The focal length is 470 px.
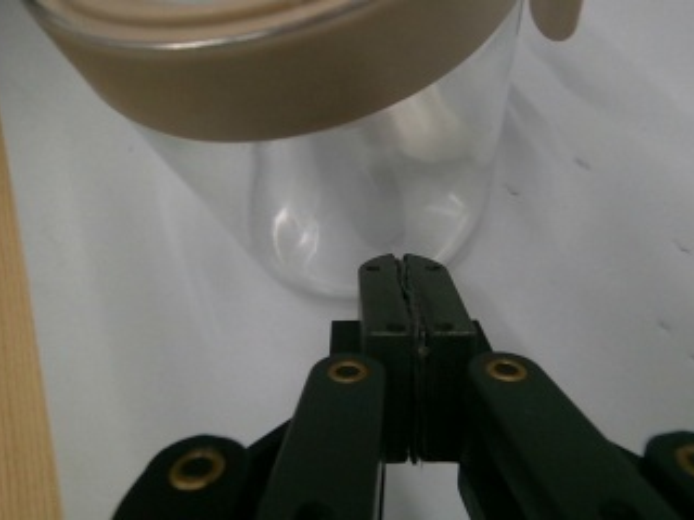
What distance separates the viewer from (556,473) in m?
0.049

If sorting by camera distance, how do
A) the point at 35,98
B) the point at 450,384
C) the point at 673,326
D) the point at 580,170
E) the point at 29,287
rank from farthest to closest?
the point at 35,98 > the point at 29,287 > the point at 580,170 > the point at 673,326 > the point at 450,384

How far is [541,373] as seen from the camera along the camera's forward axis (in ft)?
0.221

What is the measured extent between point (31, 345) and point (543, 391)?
17.4 cm

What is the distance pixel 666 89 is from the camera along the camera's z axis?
5.64 inches

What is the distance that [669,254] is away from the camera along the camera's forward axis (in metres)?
0.124

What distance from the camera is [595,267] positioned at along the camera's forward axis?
0.414 ft

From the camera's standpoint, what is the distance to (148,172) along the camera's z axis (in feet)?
0.557

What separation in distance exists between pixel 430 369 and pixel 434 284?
0.063 feet

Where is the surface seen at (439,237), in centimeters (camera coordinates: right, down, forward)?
(2.6, -0.6, 13.3)

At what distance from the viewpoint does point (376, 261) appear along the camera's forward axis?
0.330 feet

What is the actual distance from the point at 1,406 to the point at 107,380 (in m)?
0.052

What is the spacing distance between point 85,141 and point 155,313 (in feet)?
0.268

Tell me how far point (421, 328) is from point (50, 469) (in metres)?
0.137

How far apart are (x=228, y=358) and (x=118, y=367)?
0.035 m

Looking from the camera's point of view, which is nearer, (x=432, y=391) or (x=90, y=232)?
(x=432, y=391)

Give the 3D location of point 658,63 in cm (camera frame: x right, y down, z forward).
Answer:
(10.0, -6.3, 14.7)

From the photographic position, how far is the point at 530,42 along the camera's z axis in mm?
160

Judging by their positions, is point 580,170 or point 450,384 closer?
point 450,384

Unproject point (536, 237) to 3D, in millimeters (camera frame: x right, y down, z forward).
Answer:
(54, -7, 133)

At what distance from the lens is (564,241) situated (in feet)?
0.428

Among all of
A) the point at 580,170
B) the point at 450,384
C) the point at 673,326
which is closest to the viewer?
the point at 450,384
